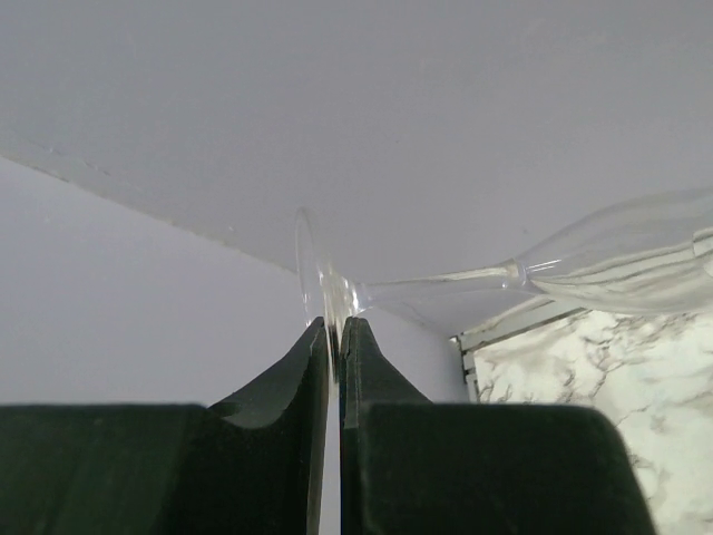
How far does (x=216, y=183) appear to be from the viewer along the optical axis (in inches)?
15.39

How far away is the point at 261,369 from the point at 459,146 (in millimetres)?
275

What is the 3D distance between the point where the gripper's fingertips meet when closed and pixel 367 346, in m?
0.037

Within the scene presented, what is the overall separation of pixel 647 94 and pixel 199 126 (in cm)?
34.4

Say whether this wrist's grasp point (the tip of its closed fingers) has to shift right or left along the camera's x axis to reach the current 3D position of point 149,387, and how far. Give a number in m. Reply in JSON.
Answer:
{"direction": "left", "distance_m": 0.161}

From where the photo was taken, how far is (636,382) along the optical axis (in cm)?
44.5

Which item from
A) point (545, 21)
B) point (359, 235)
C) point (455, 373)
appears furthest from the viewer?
point (455, 373)

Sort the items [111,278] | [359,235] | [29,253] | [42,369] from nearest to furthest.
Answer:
[42,369]
[29,253]
[111,278]
[359,235]

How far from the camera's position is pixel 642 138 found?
362mm

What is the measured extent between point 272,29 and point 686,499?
1.668 ft

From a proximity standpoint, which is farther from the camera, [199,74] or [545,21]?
[199,74]

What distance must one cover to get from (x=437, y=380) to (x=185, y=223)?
38.3 centimetres

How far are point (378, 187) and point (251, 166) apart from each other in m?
0.115

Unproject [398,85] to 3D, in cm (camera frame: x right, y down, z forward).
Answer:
(2.8, -13.8, 31.8)

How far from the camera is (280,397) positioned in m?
0.081

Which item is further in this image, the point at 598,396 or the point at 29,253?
the point at 598,396

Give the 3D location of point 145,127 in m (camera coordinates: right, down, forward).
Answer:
(-0.169, -0.114, 0.339)

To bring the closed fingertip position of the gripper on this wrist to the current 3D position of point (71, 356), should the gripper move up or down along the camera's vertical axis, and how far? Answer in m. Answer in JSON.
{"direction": "down", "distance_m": 0.042}

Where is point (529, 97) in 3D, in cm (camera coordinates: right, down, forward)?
(12.8, -13.3, 32.9)

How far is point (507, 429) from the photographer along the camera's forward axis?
33 mm

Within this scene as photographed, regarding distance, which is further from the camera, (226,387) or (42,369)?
(226,387)

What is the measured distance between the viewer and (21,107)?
0.320m

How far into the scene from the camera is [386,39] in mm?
290

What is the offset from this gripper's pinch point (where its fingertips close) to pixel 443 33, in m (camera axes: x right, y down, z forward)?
(0.063, -0.177, 0.139)

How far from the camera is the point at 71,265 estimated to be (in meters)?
0.346

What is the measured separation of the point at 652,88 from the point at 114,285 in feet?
1.480

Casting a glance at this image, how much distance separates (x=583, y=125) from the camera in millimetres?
351
